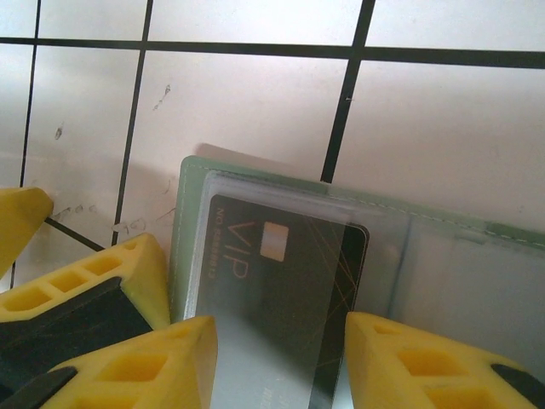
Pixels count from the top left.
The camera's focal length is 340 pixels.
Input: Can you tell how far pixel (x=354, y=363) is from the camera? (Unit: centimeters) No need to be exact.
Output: roughly 8 centimeters
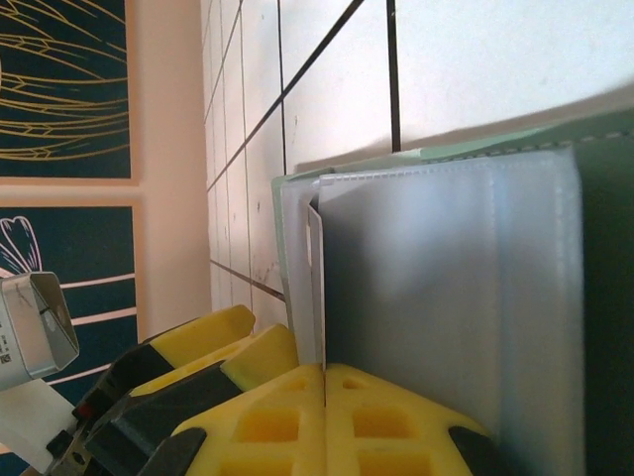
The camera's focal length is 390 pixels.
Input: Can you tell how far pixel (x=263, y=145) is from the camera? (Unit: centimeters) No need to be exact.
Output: roughly 23 centimeters
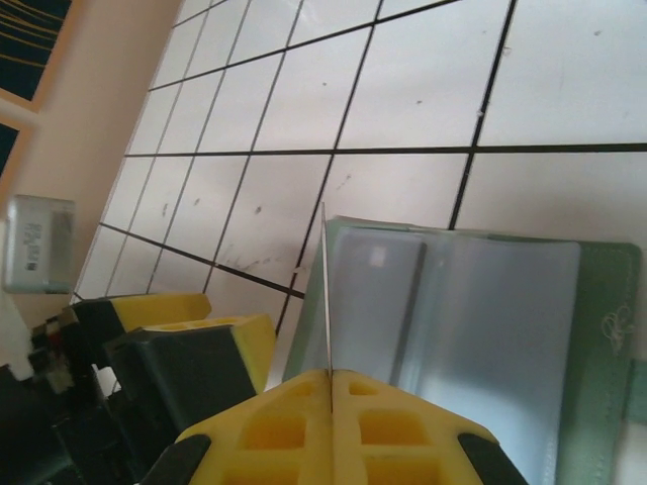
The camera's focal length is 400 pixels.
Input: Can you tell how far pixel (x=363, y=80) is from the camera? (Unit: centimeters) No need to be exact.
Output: roughly 28 centimeters
